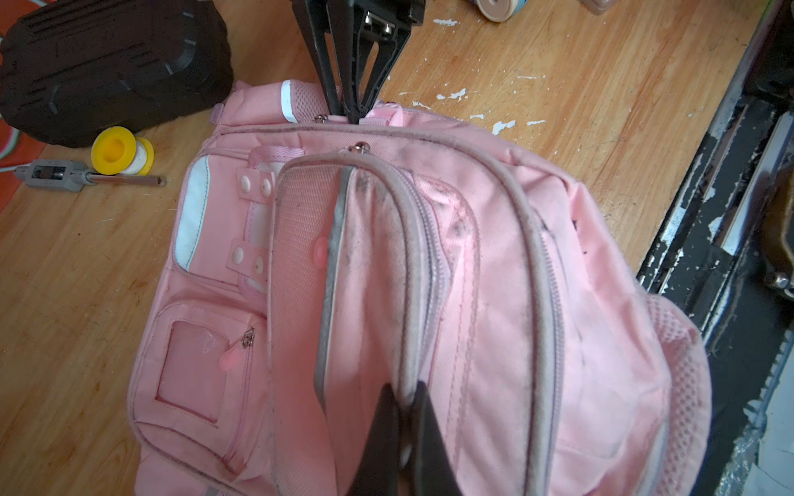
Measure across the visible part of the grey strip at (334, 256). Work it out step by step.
Real size ≈ 9.6 cm
Edges: (318, 399), (345, 166)
Apparent size = √((345 − 318)² + (399 − 166)²) = 235 px
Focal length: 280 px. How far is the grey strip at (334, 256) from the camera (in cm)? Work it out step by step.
Depth = focal length × real size ÷ apparent size = 280 × 9.6 ÷ 235 = 11.4 cm
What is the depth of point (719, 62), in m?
0.287
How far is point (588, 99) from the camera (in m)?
0.299
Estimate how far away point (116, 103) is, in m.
0.309
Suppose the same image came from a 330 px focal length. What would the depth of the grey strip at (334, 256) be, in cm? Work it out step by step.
Depth = focal length × real size ÷ apparent size = 330 × 9.6 ÷ 235 = 13.5 cm
